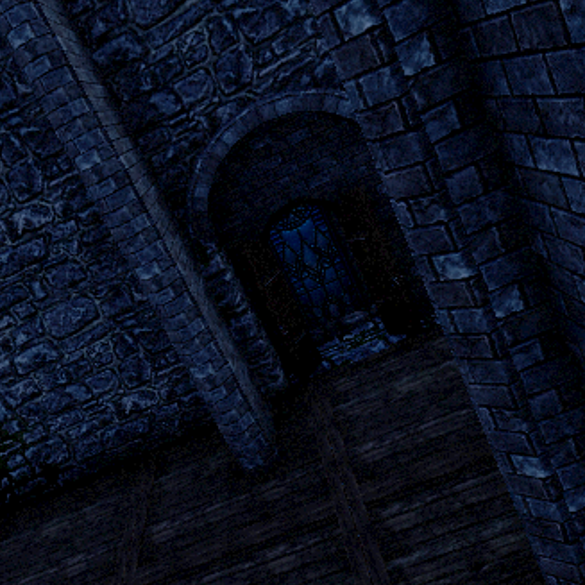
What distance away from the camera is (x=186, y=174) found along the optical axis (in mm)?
8286

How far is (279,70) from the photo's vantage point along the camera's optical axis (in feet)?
26.3

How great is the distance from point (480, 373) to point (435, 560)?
276 cm

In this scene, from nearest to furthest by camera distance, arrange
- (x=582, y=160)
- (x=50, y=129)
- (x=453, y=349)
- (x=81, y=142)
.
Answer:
(x=582, y=160)
(x=453, y=349)
(x=81, y=142)
(x=50, y=129)

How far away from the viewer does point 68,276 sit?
857cm

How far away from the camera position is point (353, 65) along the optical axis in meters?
3.20

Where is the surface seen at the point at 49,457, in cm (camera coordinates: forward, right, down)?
(953, -429, 289)

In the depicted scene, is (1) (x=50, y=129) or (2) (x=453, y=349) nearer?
(2) (x=453, y=349)

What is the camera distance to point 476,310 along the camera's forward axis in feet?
11.9

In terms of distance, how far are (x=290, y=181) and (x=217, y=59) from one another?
222 cm

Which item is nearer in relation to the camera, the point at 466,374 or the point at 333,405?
the point at 466,374

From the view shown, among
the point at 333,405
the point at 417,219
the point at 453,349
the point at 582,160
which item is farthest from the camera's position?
the point at 333,405

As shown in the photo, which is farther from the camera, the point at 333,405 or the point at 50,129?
the point at 333,405

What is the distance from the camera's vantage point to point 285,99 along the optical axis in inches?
317

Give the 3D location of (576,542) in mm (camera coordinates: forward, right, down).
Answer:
(4246, 1857, 1677)

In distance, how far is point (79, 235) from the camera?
8.39 metres

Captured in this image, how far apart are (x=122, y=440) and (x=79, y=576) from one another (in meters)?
2.52

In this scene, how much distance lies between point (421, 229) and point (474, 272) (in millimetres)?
391

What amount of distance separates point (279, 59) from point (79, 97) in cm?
299

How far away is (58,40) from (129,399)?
5.69 meters

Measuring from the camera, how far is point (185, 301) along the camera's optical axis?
7.11 m

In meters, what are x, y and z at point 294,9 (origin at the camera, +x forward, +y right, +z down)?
(7.79, -0.02, -3.83)

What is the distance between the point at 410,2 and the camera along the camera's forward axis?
3012mm
